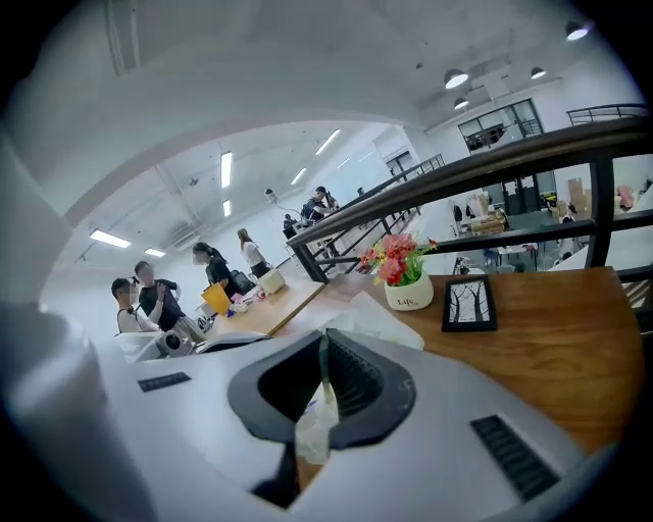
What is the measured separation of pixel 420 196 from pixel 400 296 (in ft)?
0.94

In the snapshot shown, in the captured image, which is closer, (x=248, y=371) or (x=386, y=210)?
(x=248, y=371)

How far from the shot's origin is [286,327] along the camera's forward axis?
0.62 meters

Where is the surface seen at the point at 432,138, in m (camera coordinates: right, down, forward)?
(3.306, -3.707, 3.554)

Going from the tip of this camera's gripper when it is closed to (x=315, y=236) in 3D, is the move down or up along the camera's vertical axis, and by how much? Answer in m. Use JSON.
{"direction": "up", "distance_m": 0.172}

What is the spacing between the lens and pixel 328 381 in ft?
0.31

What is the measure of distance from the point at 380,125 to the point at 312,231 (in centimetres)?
448.1

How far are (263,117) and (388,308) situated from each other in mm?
1819

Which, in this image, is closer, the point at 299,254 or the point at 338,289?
the point at 338,289

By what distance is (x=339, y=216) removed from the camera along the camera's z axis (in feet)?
2.25

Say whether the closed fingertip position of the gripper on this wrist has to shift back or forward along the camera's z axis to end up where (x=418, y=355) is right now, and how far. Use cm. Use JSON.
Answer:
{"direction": "back", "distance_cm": 4.5}

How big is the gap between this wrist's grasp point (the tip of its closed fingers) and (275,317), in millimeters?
712

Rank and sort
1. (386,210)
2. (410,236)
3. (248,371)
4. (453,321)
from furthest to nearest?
(386,210) > (410,236) > (453,321) > (248,371)

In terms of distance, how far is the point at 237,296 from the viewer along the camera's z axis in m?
1.40

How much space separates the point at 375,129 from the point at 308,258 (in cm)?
445.9

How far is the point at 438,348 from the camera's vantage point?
23.5cm

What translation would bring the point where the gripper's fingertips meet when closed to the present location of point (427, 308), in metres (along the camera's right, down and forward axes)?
(0.256, 0.077, 0.226)

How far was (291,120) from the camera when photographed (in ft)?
4.55

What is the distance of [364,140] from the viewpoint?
12.341 ft

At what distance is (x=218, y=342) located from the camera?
5.40 inches

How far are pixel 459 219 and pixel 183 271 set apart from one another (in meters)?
8.16

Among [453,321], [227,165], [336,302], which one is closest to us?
[453,321]

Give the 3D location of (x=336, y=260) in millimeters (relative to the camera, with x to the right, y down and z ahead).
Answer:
(58, 25, 916)

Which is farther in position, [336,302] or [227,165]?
[227,165]

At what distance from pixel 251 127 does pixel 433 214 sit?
310.1 centimetres

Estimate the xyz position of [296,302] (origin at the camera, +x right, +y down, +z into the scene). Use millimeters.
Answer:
(-154, 236, 763)

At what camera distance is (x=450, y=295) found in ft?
1.01
